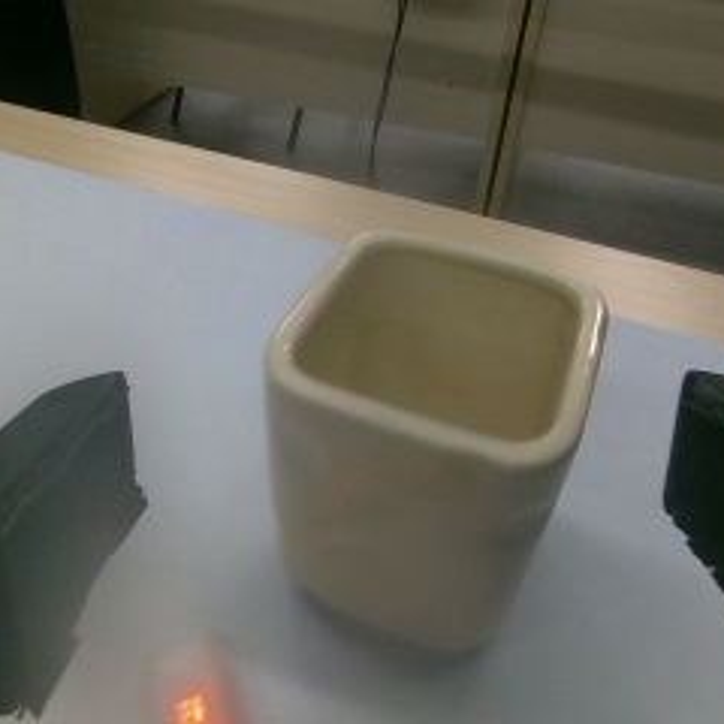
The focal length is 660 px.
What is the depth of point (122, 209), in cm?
41.4
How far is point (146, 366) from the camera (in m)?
0.315
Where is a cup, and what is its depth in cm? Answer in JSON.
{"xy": [429, 438], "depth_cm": 14.8}
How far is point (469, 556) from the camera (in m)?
0.171
